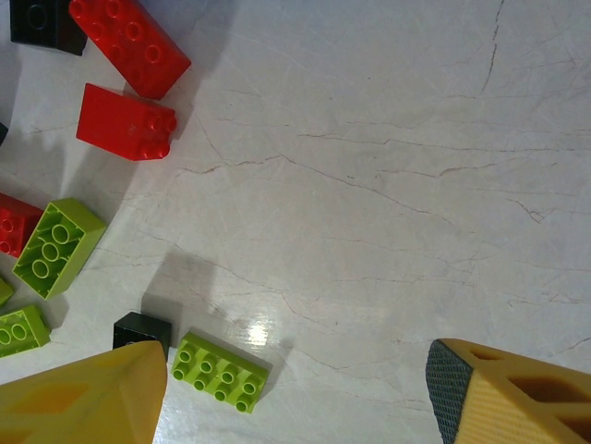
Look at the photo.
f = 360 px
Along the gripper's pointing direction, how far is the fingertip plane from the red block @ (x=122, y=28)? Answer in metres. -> 0.155m more.
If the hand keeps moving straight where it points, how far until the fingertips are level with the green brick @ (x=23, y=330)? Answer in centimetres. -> Looks like 14.2cm.
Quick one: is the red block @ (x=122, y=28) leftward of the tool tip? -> Yes
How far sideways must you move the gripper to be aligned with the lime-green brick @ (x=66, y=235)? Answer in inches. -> Just about 6.0in left.
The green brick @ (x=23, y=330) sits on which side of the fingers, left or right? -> Left, judging by the image.
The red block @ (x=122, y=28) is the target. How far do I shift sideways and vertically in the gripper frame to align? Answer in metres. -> Go 0.095m left and 0.081m up.
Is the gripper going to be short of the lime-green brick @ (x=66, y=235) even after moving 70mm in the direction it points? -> Yes
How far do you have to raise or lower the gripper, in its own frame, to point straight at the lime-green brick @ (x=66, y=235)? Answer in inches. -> Shift 1.6in down.
